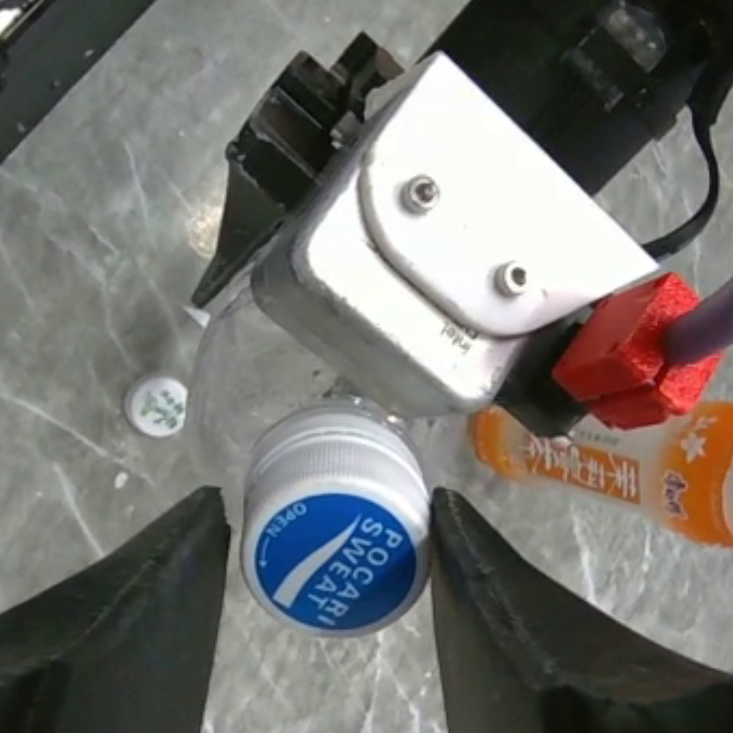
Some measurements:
What lateral offset do the fingertips have to make up to be aligned with the bottle located at column 718, row 475? Measure in centimetres. Digits only. Use signs: + is right.
15.4
How far is it from the fingertips to the white cap located at column 335, row 501? Measure in centimetres. Digits only.
2.4
For this image, determine the depth of the bottle located at column 718, row 475. Measure in centimetres. Digits only.
34.8
